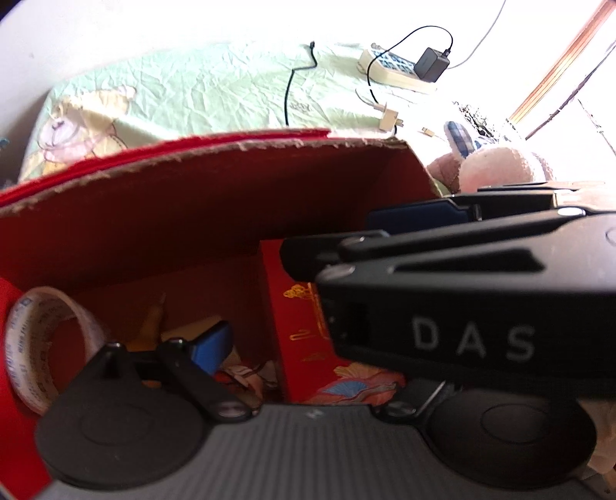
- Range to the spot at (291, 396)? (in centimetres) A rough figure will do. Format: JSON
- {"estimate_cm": 15}
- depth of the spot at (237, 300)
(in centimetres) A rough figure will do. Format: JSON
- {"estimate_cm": 21}
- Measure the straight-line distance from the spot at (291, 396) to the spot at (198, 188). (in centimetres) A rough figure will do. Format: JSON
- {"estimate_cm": 13}
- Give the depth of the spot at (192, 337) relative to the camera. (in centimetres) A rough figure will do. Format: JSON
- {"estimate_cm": 16}
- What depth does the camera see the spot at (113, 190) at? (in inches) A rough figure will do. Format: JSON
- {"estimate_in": 4}
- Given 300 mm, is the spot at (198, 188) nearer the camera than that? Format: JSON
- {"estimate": true}
